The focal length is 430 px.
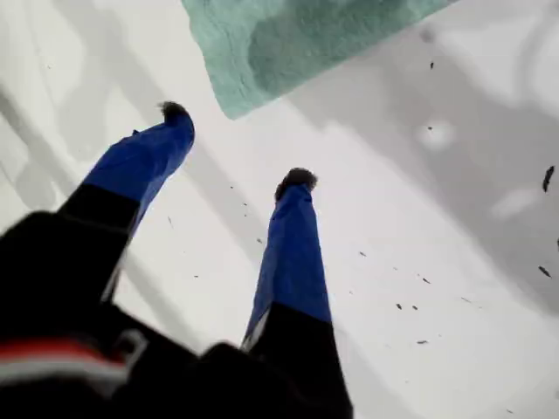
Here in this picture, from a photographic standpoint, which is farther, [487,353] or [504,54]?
[487,353]

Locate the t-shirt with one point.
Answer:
[297,43]

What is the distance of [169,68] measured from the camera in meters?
0.24

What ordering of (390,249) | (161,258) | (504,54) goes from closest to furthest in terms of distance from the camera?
1. (504,54)
2. (390,249)
3. (161,258)

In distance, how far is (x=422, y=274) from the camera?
0.22 metres

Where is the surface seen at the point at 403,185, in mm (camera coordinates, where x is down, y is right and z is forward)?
(-12, 60, 205)

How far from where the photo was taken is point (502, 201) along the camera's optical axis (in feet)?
0.60

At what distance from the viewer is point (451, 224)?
0.663ft

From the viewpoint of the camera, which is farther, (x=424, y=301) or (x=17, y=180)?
(x=17, y=180)

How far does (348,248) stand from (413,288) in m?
0.04

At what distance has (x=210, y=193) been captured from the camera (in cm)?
28.4

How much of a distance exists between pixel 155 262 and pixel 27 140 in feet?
0.51

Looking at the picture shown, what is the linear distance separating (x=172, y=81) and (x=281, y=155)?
0.257 feet

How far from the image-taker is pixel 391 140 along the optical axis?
197 millimetres

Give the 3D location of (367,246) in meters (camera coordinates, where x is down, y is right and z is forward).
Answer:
(0.020, 0.050, 0.235)

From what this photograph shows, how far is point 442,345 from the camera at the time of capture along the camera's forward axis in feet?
0.79

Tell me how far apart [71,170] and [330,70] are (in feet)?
0.85

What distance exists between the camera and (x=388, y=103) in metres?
0.19
